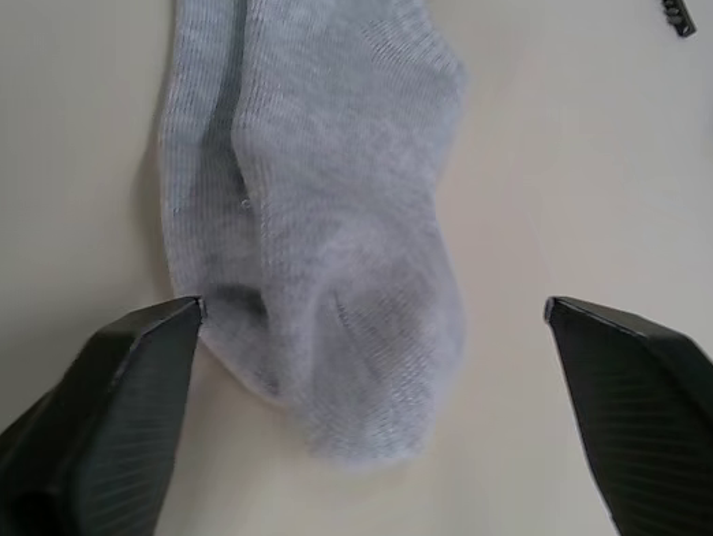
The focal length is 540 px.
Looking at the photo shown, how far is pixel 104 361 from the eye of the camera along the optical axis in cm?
6.7

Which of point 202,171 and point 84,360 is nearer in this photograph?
point 84,360

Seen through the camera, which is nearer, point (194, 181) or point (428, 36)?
point (194, 181)

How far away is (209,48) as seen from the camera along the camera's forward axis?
0.462ft

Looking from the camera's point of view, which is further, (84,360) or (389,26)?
(389,26)

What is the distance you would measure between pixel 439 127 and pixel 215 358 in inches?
4.28

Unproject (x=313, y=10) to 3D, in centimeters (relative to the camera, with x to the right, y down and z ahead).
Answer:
(-1.3, -7.8, 15.9)

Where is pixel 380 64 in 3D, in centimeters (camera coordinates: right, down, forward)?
(0.8, -6.5, 17.1)

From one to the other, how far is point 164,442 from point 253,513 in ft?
0.141

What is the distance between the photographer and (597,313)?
0.088 metres

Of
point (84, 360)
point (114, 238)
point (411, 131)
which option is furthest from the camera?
point (411, 131)

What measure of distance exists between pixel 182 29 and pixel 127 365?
0.350ft

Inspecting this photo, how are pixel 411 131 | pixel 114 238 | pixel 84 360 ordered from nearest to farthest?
pixel 84 360
pixel 114 238
pixel 411 131

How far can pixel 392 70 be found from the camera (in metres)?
0.173

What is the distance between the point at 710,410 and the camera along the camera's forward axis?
6.2 cm

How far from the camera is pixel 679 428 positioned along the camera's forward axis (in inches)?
2.56

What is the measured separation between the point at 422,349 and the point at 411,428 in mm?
18

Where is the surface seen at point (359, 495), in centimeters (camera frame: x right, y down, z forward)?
(0.1, 5.2, 12.4)

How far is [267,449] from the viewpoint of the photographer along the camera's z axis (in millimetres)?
116

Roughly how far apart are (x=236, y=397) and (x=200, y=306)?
0.025m

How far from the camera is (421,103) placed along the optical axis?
176mm

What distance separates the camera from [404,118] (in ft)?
0.551

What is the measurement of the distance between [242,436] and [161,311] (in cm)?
3.8
